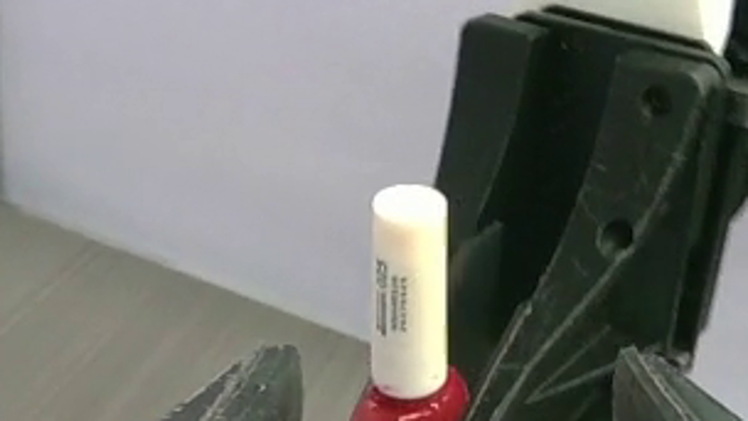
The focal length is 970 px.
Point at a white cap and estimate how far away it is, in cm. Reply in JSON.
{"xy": [409, 345], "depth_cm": 20.2}
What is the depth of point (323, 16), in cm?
80.3
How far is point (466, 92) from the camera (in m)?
0.250
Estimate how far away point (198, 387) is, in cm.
82.1
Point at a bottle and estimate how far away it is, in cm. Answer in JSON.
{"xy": [409, 412], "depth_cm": 21.1}
